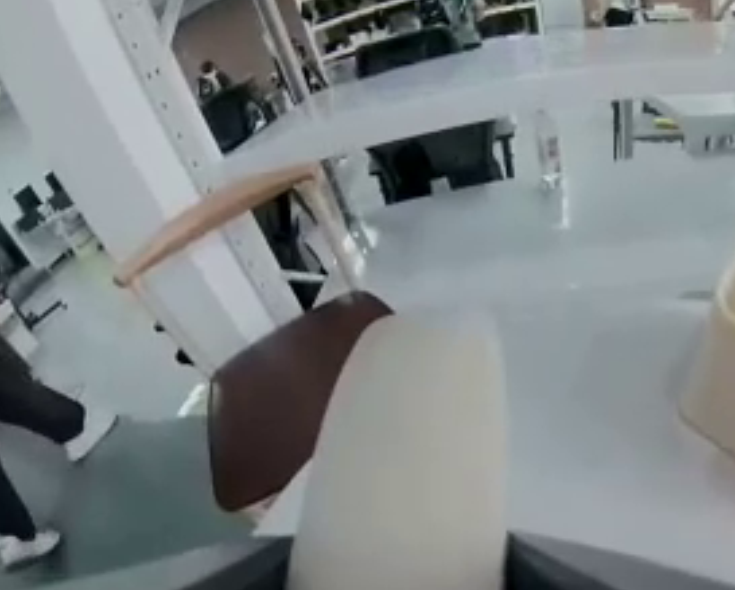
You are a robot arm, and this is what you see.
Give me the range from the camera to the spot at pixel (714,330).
approx. 14.0 cm
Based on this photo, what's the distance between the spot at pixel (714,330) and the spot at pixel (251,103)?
approx. 122.0 cm
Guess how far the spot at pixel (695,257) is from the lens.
approx. 70.6 cm
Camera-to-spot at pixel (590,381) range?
approx. 22.1 cm
